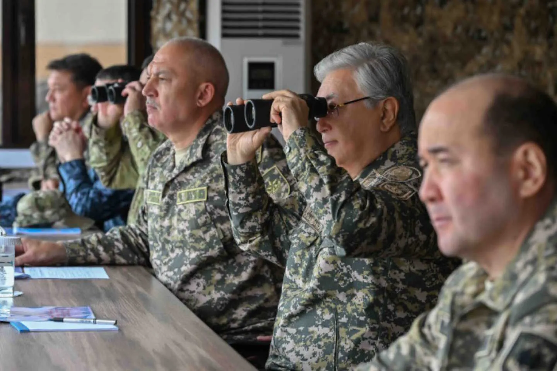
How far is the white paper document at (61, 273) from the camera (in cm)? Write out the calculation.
Endpoints: (24, 272), (106, 273)
Physical span ≈ 20.2 cm
Apparent span = √((106 − 24)² + (273 − 272)²) = 82 px
Focal length ≈ 1640 px
Depth = focal length × physical span / apparent span = 1640 × 20.2 / 82 = 404.0 cm
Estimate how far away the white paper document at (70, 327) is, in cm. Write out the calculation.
Endpoints: (13, 327), (116, 325)
Physical span ≈ 21.0 cm
Apparent span = √((116 − 13)² + (327 − 325)²) = 103 px
Depth = focal length × physical span / apparent span = 1640 × 21.0 / 103 = 334.4 cm
